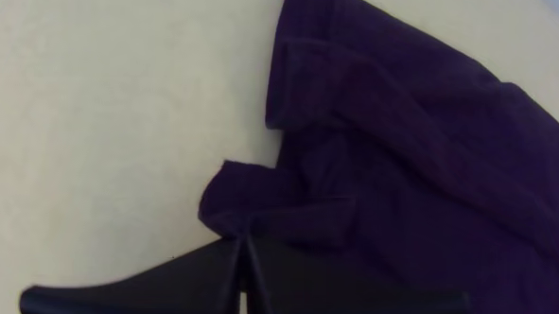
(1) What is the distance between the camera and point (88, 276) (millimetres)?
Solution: 164 millimetres.
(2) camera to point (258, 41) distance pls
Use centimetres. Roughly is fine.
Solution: Close to 21 centimetres.
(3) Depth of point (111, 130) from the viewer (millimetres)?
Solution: Estimated at 181 millimetres.
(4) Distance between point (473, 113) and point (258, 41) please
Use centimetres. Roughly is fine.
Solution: Roughly 17 centimetres.
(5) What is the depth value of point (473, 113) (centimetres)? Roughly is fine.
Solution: The depth is 23 centimetres.
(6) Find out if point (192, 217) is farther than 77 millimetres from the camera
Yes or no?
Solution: Yes.
